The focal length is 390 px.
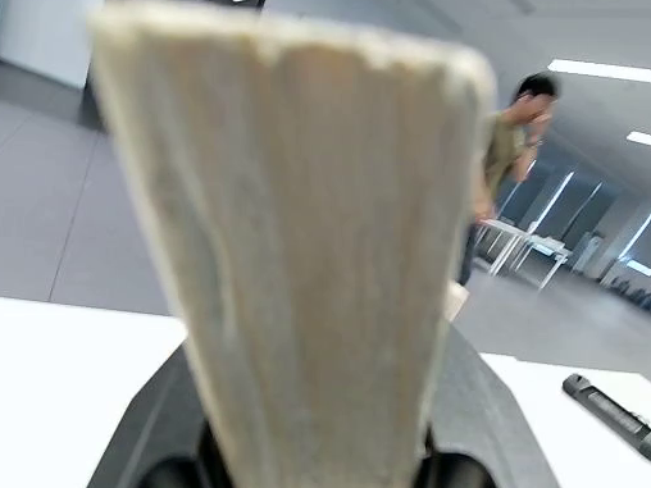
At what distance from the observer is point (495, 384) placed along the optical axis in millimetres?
63

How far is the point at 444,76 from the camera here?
4.5 cm

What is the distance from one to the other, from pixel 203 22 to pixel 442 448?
6.2 cm

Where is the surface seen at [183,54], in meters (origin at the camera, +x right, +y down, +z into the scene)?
(-0.015, -0.020, 0.045)

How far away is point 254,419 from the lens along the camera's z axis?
0.181 ft

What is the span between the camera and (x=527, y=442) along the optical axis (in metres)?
0.055

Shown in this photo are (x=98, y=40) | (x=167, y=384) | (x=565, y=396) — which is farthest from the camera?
(x=565, y=396)

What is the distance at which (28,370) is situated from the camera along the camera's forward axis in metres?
0.320

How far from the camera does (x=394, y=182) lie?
4.9 cm

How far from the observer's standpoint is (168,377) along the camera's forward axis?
0.216 ft

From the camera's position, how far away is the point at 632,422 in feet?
1.986

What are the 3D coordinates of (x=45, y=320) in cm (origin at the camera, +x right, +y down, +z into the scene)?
(-25.9, 7.2, 37.2)

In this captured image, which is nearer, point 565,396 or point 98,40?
point 98,40

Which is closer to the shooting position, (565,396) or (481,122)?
(481,122)

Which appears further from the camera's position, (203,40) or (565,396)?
(565,396)

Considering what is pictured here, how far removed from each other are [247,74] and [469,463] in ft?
0.193

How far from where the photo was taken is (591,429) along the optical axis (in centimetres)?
57.6

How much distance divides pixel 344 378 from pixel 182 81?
0.042m

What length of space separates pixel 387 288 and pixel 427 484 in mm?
32

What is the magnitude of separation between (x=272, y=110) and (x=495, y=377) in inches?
2.17

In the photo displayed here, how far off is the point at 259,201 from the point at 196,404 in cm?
3.5

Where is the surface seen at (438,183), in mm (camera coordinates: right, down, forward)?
(14, -8, 48)

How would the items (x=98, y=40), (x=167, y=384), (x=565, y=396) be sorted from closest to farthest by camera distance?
(x=98, y=40)
(x=167, y=384)
(x=565, y=396)
